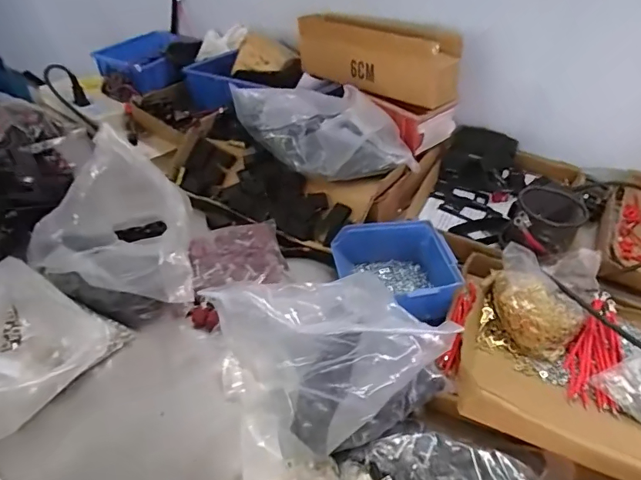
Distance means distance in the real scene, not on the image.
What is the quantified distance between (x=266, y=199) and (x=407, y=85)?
0.301 metres

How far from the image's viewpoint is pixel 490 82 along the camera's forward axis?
979 mm

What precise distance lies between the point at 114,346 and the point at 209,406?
12.9 cm

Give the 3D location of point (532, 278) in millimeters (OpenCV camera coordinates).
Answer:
(250, 45, 526)

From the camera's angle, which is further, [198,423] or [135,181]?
[135,181]

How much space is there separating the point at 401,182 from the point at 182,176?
0.335m

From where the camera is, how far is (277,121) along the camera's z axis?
672 mm

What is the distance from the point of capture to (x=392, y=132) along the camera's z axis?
663 mm

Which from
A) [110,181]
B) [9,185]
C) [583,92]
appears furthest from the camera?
[583,92]

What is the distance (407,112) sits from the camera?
708 mm

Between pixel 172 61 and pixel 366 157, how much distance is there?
60.0cm

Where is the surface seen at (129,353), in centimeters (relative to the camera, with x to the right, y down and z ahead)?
(-20.4, 12.3, 52.1)

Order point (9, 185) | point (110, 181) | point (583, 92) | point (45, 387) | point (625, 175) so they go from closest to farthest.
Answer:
point (45, 387) < point (110, 181) < point (9, 185) < point (625, 175) < point (583, 92)

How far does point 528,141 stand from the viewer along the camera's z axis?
100.3 cm

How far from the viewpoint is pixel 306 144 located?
0.645 m

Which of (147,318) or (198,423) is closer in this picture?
(198,423)

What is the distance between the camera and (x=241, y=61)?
901 mm

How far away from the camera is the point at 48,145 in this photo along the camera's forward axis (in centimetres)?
75.0

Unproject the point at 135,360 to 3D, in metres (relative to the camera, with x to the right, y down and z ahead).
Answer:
(-0.197, 0.129, 0.518)

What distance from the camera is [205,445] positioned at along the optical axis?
0.438m

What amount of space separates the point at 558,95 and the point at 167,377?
940mm

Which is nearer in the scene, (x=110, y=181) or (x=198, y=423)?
(x=198, y=423)

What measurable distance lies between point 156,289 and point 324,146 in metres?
0.285
